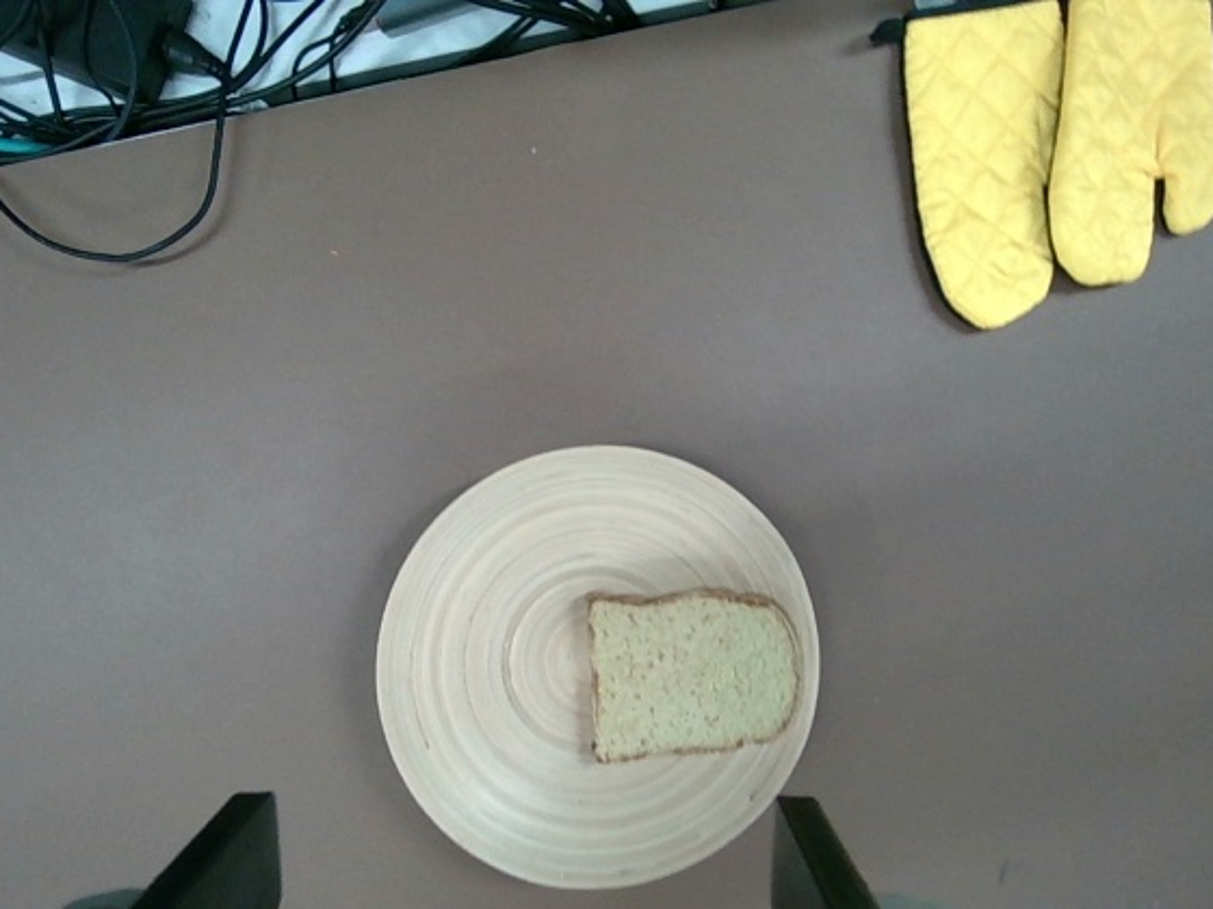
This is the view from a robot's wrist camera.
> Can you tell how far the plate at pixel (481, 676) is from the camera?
58 centimeters.
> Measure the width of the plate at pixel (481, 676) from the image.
30 centimeters.
